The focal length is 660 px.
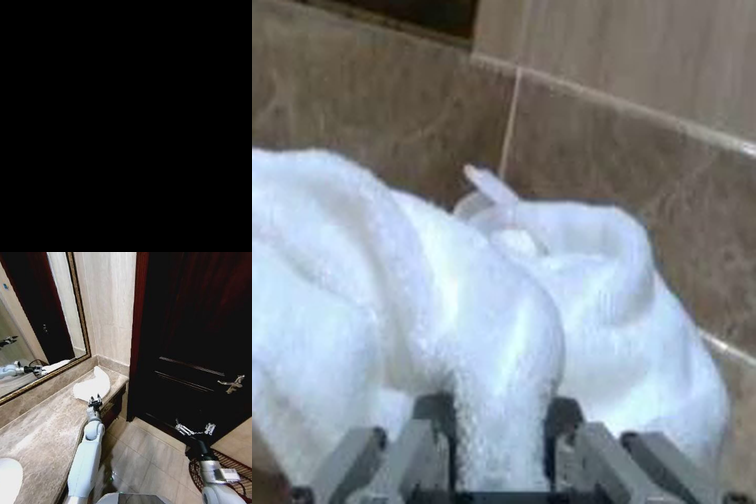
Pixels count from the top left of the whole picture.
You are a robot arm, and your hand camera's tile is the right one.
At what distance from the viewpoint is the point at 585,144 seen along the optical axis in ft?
1.878

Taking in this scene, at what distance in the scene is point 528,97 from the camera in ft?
1.991

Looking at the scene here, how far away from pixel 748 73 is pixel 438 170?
252mm

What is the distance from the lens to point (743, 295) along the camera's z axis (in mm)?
490

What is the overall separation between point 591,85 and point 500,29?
0.305 feet

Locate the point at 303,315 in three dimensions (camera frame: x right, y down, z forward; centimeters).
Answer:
(-6.1, 1.4, 19.6)

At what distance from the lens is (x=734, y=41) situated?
0.508m

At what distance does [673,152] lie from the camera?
52.3 centimetres

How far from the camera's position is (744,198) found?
1.610ft

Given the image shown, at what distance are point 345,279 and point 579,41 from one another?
42.6 cm

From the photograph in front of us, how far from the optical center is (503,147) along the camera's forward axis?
61.6cm

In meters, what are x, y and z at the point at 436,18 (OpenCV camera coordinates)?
(-0.055, -0.142, 0.522)

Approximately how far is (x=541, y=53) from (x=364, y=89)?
19.4 centimetres

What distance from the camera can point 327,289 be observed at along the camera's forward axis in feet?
0.675
